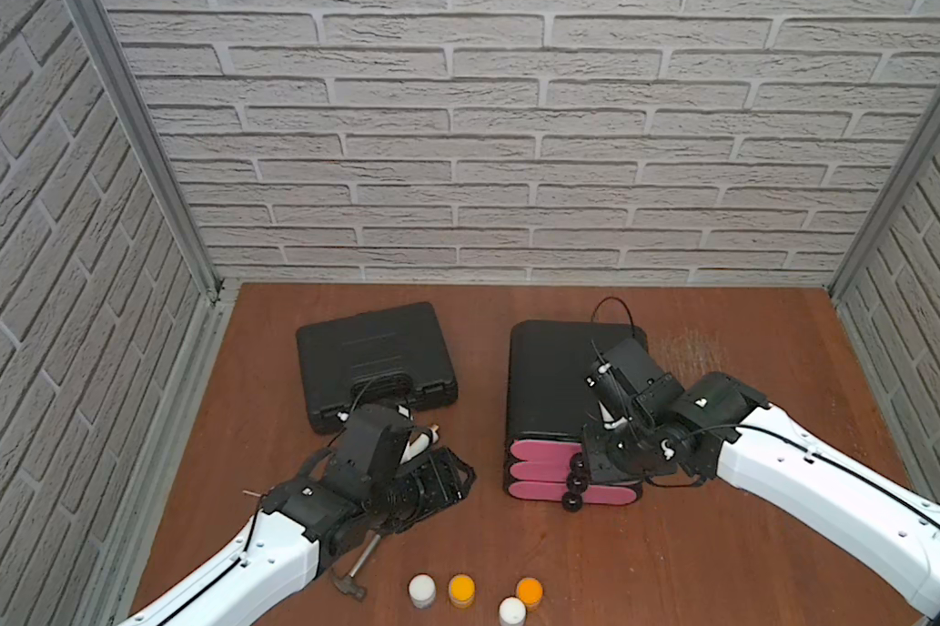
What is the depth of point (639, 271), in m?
1.248
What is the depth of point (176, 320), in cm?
116.1
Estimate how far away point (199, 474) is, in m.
0.992
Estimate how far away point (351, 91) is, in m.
0.976
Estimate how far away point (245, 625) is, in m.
0.517
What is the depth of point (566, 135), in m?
1.030
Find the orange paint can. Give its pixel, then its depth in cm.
(529, 590), 85.6 cm
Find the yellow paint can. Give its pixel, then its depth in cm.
(461, 591), 84.5 cm
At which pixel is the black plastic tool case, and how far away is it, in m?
(407, 346), 1.076 m
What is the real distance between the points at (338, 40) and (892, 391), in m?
1.039
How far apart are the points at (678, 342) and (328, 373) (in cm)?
59.9
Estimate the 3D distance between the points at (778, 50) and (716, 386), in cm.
60.9
